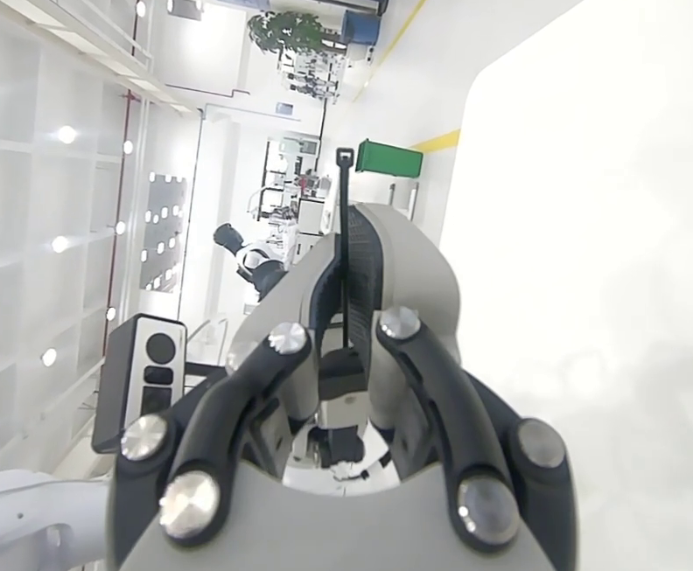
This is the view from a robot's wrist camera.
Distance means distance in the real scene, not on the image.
The point at 340,17 and the point at 528,340 are 5.25 meters apart.
The point at 59,231 and the point at 418,74 are 5.20 meters apart.
The point at 274,32 and the point at 471,238 are 5.41 meters apart.
